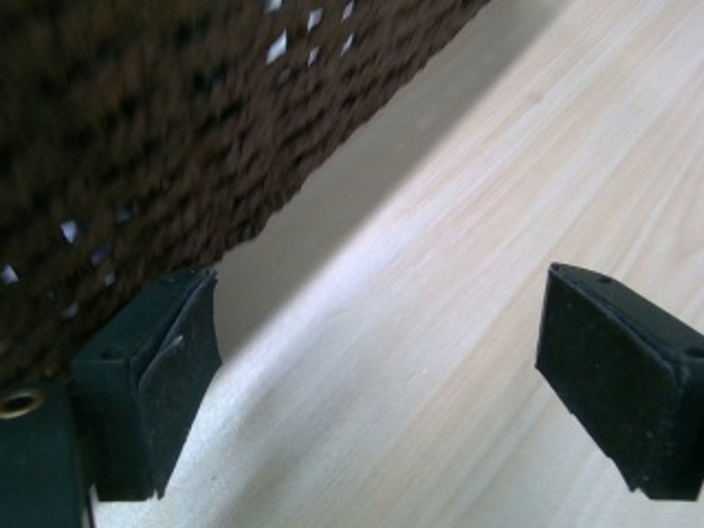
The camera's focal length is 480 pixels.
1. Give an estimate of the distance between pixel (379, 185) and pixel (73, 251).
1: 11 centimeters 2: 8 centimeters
1
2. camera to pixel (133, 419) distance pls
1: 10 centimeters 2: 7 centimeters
2
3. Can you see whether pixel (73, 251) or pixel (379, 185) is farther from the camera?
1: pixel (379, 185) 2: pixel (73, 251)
1
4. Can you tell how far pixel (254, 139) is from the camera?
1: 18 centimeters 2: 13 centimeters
2
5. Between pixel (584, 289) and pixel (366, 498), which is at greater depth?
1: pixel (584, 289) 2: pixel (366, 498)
2
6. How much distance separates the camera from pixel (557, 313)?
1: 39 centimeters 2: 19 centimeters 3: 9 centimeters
3
